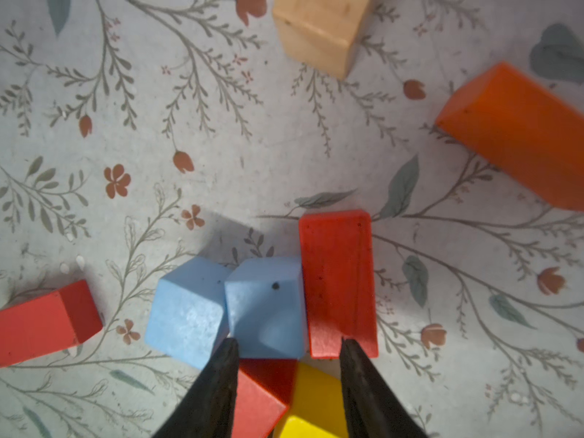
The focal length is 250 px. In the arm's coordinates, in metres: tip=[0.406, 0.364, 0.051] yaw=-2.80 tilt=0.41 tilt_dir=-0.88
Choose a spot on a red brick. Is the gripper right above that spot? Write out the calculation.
Red brick: pixel (337, 284)
Where the gripper would land: (290, 354)
Offset right in the image: about 0.019 m
Offset up in the image: about 0.023 m
Image right, in the arm's axes = (cos(yaw), sin(yaw)) = (cos(-2.80), sin(-2.80)) = (-0.942, -0.335)
Image up, in the arm's axes = (-sin(yaw), cos(yaw)) = (0.335, -0.942)
Move = offset right * image right + offset up * image up = 0.019 * (-0.942, -0.335) + 0.023 * (0.335, -0.942) = (-0.010, -0.028) m
Goal = tip + move = (0.406, 0.364) + (-0.010, -0.028) = (0.396, 0.336) m
Distance to move = sqrt((-0.010)^2 + (-0.028)^2) = 0.030 m
Lined up (within 0.02 m)? 0.030 >= 0.02, so no
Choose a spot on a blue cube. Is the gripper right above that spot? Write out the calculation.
Blue cube: pixel (266, 303)
Where the gripper would land: (290, 354)
Offset right in the image: about -0.009 m
Offset up in the image: about 0.019 m
Image right, in the arm's axes = (cos(yaw), sin(yaw)) = (cos(-2.80), sin(-2.80)) = (-0.942, -0.335)
Image up, in the arm's axes = (-sin(yaw), cos(yaw)) = (0.335, -0.942)
Move = offset right * image right + offset up * image up = -0.009 * (-0.942, -0.335) + 0.019 * (0.335, -0.942) = (0.015, -0.015) m
Goal = tip + move = (0.406, 0.364) + (0.015, -0.015) = (0.421, 0.349) m
Distance to move = sqrt(0.015^2 + (-0.015)^2) = 0.021 m
Lined up (within 0.02 m)? 0.021 >= 0.02, so no
